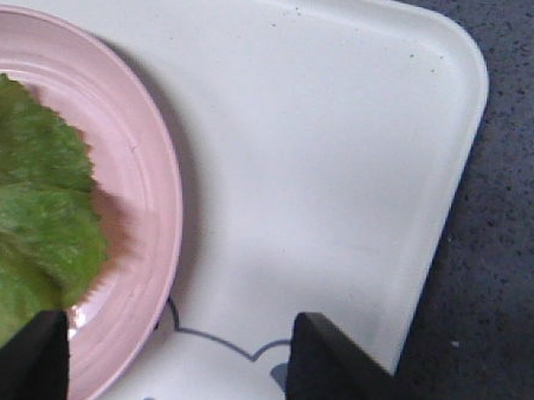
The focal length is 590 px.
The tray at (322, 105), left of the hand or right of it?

Should be right.

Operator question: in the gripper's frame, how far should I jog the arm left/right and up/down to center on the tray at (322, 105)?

Shift 6.3 cm right and 2.1 cm up.

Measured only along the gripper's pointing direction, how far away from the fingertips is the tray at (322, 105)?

Close to 15.6 cm.

